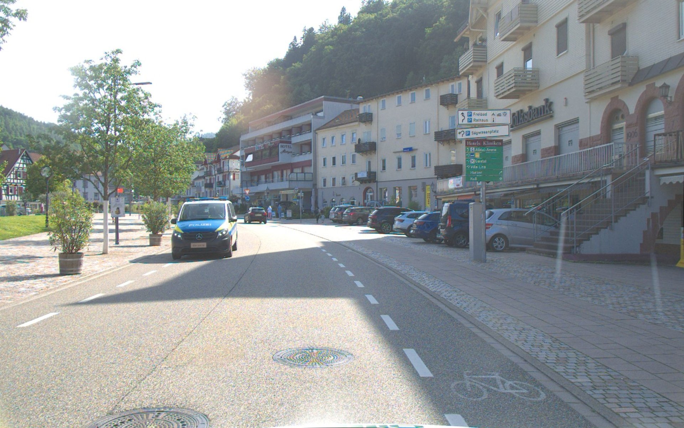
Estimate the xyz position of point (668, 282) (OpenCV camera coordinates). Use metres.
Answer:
(6.90, 1.48, 12.39)

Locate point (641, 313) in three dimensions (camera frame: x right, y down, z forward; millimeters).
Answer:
(4380, 1459, 8583)

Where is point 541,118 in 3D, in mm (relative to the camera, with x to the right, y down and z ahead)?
(10431, -4696, 30920)

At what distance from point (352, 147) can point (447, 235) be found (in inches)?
2203

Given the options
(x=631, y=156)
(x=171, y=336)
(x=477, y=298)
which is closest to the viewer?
(x=171, y=336)

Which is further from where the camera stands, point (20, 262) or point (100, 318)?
point (20, 262)

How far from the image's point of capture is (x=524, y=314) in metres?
8.73

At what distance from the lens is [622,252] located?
17.7 meters

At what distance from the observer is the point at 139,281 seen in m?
13.1

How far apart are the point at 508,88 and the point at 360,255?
1599cm

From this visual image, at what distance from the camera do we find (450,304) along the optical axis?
32.1ft

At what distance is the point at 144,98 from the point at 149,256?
5.75 meters

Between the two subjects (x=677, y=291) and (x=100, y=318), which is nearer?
(x=100, y=318)

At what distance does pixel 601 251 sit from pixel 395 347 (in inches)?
517

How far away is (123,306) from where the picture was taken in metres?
9.45

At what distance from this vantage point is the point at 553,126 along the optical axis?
29.7 meters

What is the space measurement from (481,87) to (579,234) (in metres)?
24.0

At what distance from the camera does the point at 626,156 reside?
66.1 ft

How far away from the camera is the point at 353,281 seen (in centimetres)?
1273

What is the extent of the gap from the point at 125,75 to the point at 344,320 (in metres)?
16.3

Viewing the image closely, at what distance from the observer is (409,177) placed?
69.2 metres

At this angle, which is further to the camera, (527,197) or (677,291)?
(527,197)

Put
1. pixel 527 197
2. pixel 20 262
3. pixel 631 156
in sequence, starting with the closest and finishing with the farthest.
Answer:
pixel 20 262 < pixel 631 156 < pixel 527 197
